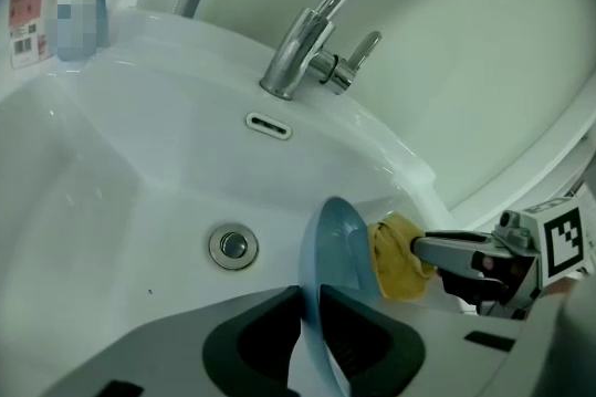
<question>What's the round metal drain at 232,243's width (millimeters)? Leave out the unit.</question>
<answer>61</answer>
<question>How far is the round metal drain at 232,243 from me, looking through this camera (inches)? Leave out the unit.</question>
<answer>7.9</answer>
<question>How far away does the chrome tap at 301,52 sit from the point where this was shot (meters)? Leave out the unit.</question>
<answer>0.149</answer>
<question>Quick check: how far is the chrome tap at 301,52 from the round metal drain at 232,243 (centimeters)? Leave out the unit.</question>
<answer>24.4</answer>
